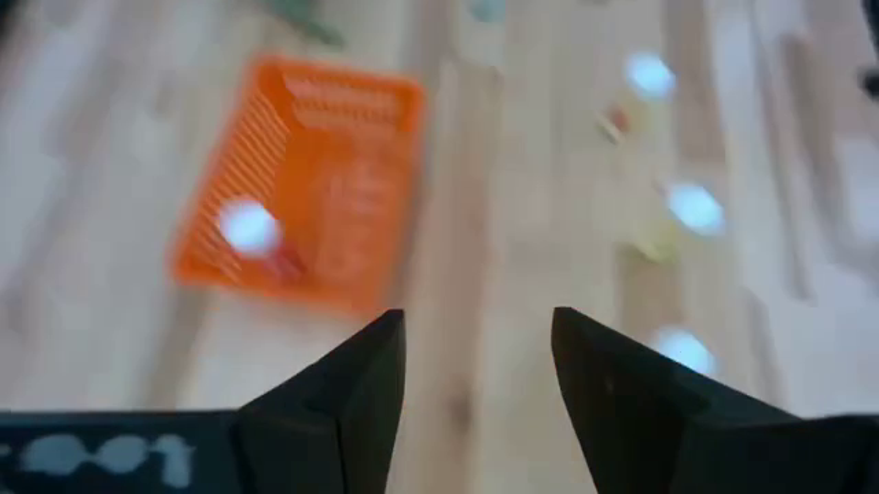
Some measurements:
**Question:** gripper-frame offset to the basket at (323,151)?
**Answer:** 9.8 cm to the left, 1.3 cm up, 23.2 cm forward

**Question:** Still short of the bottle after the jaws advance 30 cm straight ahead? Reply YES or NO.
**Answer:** NO

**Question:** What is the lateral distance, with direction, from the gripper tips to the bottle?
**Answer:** 11.3 cm to the left

